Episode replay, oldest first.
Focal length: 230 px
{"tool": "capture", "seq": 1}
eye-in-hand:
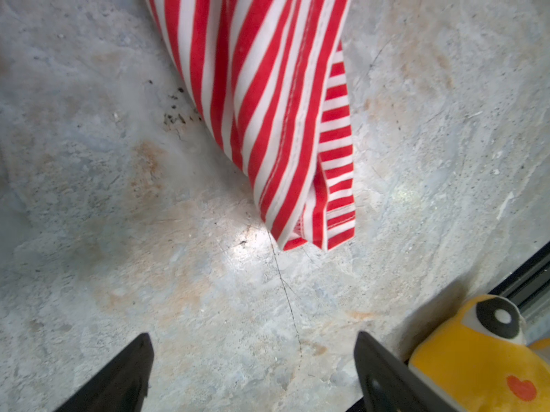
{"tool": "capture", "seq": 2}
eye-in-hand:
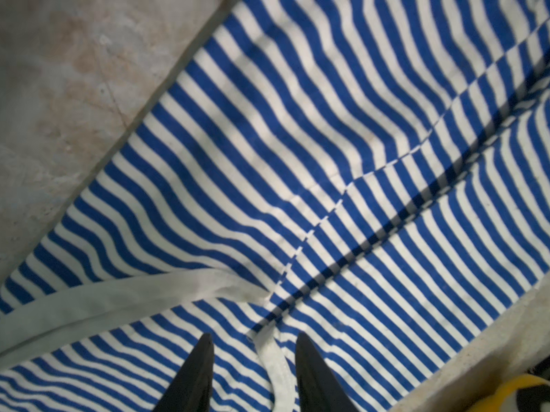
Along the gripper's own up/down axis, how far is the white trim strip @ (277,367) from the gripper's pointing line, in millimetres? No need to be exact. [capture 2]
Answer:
Down by 54 mm.
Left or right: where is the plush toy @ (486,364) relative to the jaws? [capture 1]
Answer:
Right.
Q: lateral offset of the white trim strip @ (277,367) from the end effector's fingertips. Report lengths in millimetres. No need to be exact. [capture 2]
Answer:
Right by 14 mm.
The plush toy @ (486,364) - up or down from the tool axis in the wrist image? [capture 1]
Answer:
Down.
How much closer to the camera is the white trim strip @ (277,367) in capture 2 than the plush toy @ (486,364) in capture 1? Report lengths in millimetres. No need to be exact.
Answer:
32 mm.
